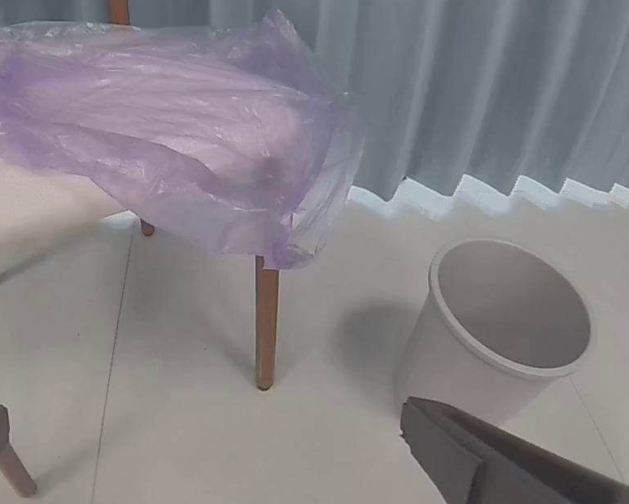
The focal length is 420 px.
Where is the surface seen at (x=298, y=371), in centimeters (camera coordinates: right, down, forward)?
(-2.1, 19.0, 67.2)

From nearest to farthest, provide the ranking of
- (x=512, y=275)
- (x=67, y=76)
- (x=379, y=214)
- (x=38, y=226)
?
1. (x=38, y=226)
2. (x=67, y=76)
3. (x=512, y=275)
4. (x=379, y=214)

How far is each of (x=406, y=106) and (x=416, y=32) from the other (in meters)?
0.152

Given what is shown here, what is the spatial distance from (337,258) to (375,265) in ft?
0.258

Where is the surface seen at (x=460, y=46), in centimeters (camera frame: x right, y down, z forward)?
(32.4, -41.6, 83.6)

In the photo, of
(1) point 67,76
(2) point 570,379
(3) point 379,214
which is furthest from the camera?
(3) point 379,214

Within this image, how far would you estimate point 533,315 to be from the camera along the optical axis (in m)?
0.612

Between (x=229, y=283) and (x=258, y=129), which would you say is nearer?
(x=258, y=129)

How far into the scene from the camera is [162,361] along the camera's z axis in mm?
630

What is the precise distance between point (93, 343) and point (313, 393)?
0.358 m

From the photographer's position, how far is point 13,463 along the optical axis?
1.267 feet

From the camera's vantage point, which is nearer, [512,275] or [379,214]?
[512,275]

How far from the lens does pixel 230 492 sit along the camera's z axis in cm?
51.5

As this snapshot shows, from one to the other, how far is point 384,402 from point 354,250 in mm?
342

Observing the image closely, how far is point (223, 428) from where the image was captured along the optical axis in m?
0.576

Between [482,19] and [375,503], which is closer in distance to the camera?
[375,503]

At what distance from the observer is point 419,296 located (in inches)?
32.93

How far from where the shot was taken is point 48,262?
0.710m

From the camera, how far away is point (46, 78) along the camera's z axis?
1.014 ft

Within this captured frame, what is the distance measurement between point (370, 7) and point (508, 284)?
55.7 centimetres

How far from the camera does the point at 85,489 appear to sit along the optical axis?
463 mm

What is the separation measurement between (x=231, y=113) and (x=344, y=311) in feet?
1.706

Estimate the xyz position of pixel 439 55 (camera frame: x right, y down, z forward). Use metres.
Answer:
(0.286, -0.409, 0.864)
